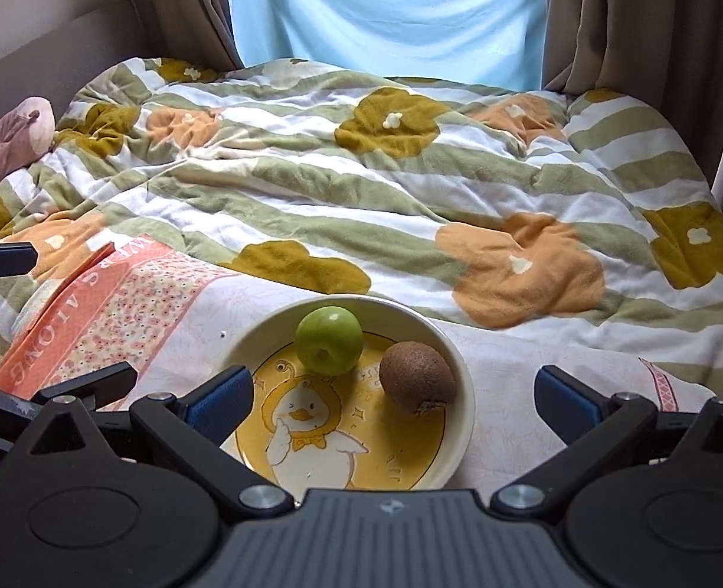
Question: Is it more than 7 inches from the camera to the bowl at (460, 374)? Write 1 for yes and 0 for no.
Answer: 1

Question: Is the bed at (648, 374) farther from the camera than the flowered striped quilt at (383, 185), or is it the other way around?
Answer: The flowered striped quilt, by depth.

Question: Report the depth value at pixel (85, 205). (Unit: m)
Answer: Pixel (85, 205) sits about 0.923 metres away.

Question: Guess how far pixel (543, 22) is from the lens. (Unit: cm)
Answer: Its depth is about 111.1 centimetres.

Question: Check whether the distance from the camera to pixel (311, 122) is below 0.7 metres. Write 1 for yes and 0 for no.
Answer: 0

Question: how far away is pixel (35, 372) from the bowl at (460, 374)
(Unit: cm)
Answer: They're about 43.6 centimetres apart.

